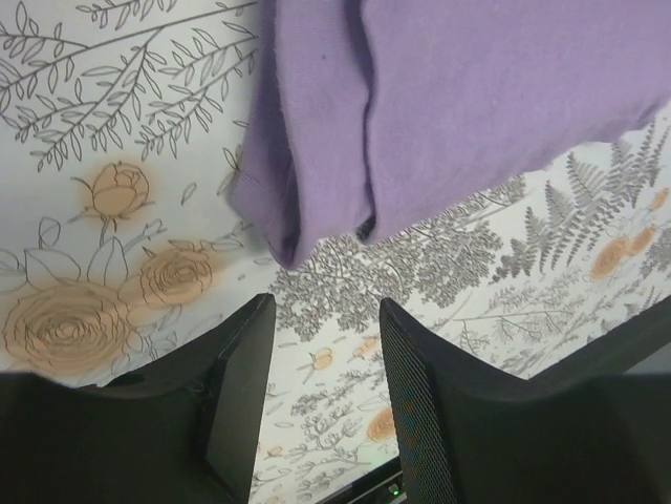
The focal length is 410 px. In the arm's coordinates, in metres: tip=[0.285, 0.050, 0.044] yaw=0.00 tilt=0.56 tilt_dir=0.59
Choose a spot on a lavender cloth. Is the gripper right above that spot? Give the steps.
Lavender cloth: at (480, 89)
Where the gripper would land: (285, 256)
Gap right in the image ≈ 0.081 m
Gap up in the image ≈ 0.063 m
Image right, in the arm's axes = (cos(yaw), sin(yaw)) = (cos(0.00), sin(0.00)) = (1.000, 0.000)
Image up, in the arm's axes = (-sin(yaw), cos(yaw)) = (0.000, 1.000)
Move = gap right · image right + gap up · image up = 0.081 · (1.000, 0.000) + 0.063 · (0.000, 1.000) = (0.081, 0.063) m
Target = tip + move = (0.285, 0.050) + (0.081, 0.063) = (0.366, 0.113) m
Length of the move = √(0.081² + 0.063²) = 0.103 m
Lined up (within 0.02 m)? 0.103 ≥ 0.02, so no
